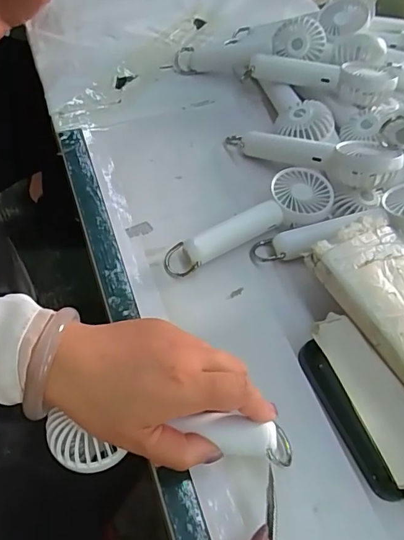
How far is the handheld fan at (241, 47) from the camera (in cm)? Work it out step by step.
Endpoints: (175, 53), (325, 36)
True span: about 17.5 cm
Span in pixels = sqrt((325 - 175)^2 + (53 - 36)^2) = 151 px
Focal length: about 460 px
Depth = focal length * true span / span in pixels = 460 * 17.5 / 151 = 53.3 cm
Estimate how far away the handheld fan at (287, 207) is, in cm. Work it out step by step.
Endpoints: (164, 257), (332, 187)
True span: about 16.2 cm
Span in pixels = sqrt((332 - 164)^2 + (257 - 187)^2) = 182 px
Depth = focal length * true span / span in pixels = 460 * 16.2 / 182 = 40.9 cm
